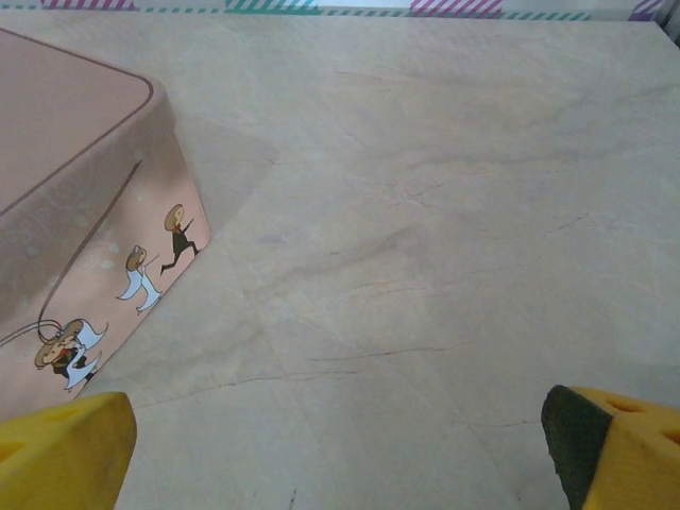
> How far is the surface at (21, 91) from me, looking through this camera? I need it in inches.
5.9 in.
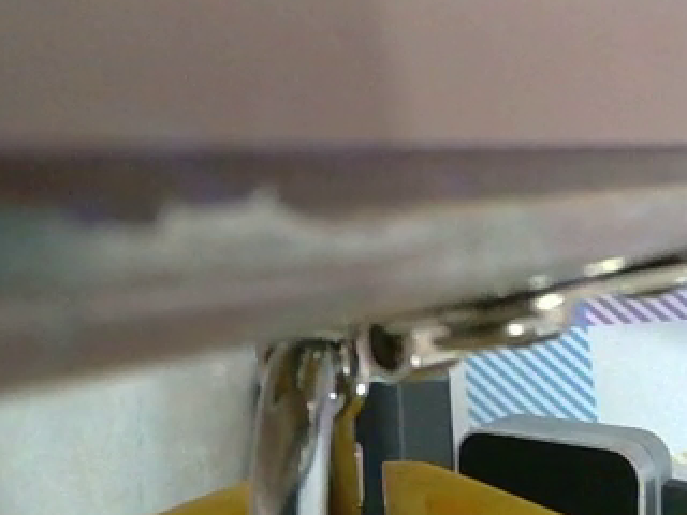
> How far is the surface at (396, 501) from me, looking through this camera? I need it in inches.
3.3 in.
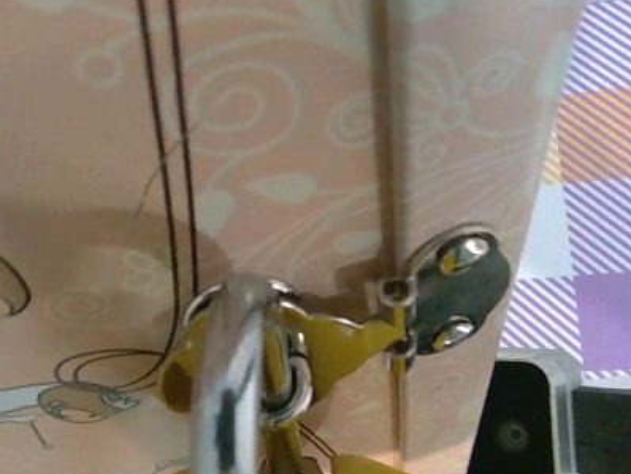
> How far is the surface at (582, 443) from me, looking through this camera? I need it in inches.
6.6 in.
